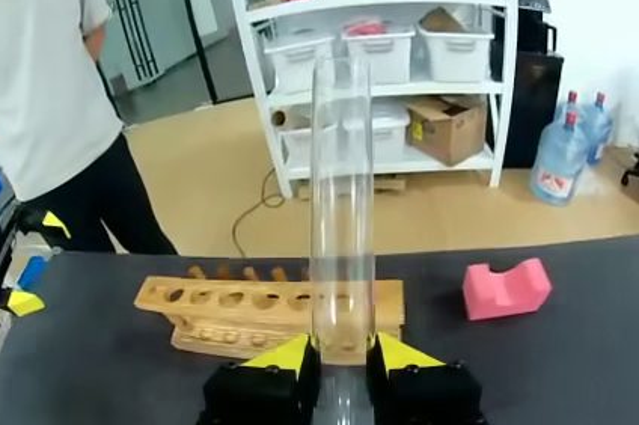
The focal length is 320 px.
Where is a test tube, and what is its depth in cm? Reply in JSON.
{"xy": [341, 142], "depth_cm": 11.4}
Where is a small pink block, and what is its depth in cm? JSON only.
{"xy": [516, 291], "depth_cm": 28.0}
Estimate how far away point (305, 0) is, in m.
1.044
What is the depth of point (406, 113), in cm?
146.1
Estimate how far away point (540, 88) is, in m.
1.348
